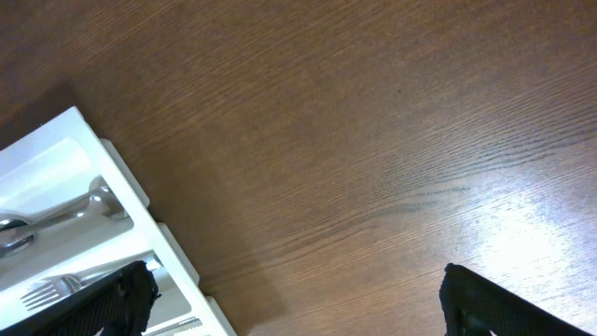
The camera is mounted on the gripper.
* **distance from fingertips to the spoon @ (98,203) (centimeters):** 33.9
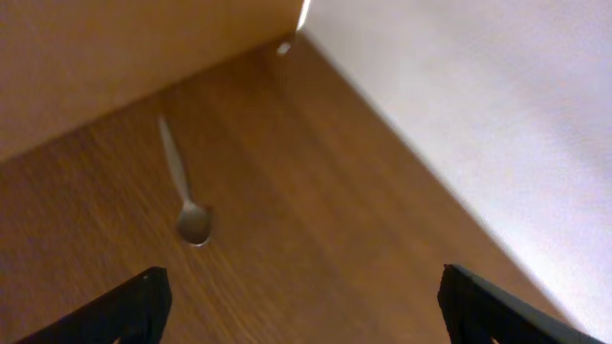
* **distance from fingertips to the spoon handle @ (177,171) (centimeters):** 21.6
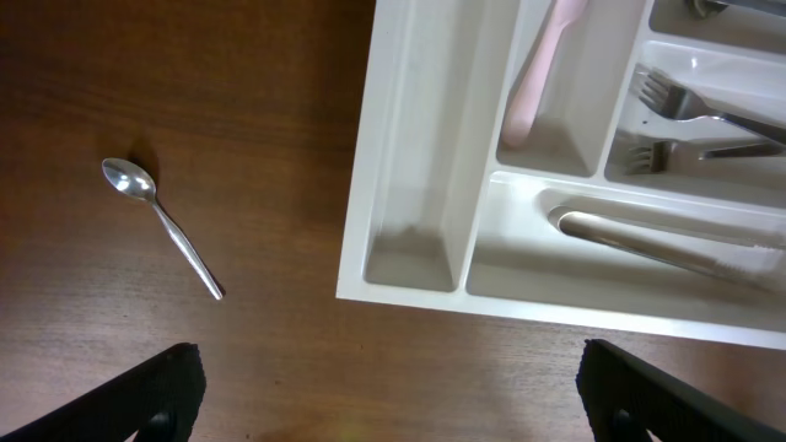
* **distance from fingertips to the fork @ (667,97) (centimeters):** 33.7
